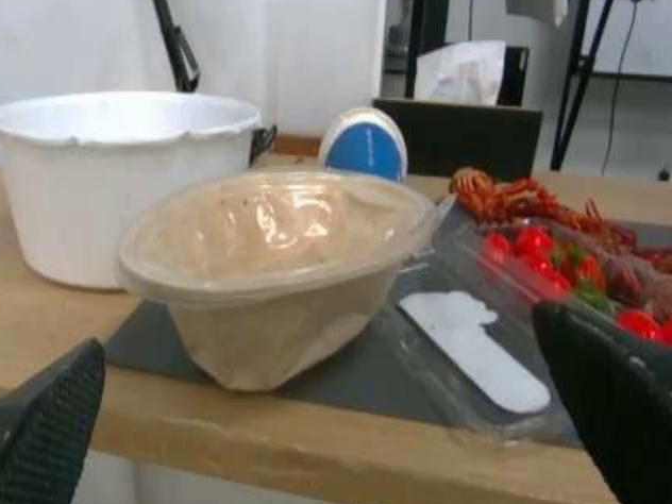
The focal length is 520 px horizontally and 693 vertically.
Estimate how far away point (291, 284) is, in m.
0.23
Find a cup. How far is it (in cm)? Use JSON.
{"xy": [365, 144], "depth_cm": 47.4}
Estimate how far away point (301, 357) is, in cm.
28.5
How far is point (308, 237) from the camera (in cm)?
37.1
